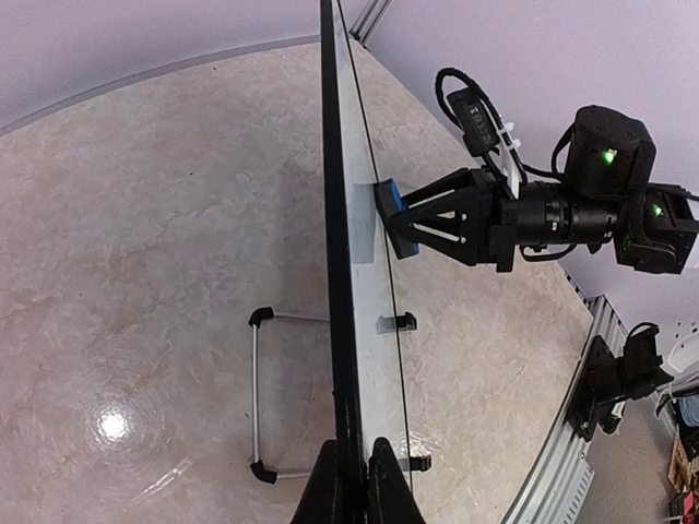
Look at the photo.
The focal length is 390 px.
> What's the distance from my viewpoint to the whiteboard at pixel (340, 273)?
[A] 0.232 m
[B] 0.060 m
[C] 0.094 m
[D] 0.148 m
[C] 0.094 m
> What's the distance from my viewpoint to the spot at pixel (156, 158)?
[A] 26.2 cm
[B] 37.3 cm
[B] 37.3 cm
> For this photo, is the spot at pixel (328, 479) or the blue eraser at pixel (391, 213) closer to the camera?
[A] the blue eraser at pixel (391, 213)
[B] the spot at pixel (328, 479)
[B] the spot at pixel (328, 479)
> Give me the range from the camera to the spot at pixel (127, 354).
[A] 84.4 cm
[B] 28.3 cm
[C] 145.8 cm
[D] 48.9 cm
[B] 28.3 cm
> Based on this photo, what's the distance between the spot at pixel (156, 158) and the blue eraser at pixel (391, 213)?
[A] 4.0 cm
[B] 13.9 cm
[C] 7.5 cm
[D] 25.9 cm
[D] 25.9 cm
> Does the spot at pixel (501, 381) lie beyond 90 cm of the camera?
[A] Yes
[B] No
[B] No
